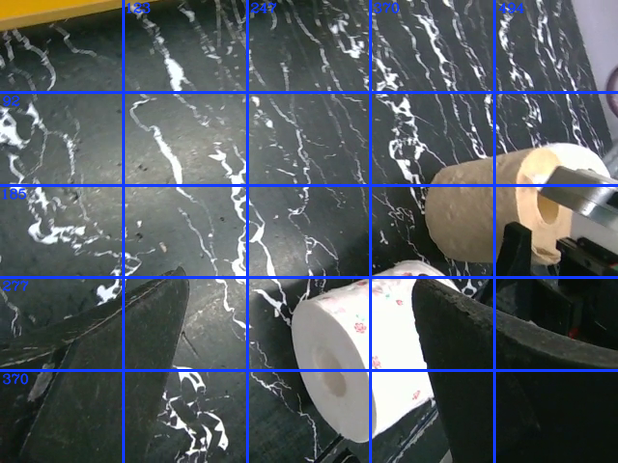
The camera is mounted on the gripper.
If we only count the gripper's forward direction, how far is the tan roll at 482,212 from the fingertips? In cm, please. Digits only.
16.8

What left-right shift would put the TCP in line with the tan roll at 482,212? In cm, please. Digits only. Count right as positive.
+17.3

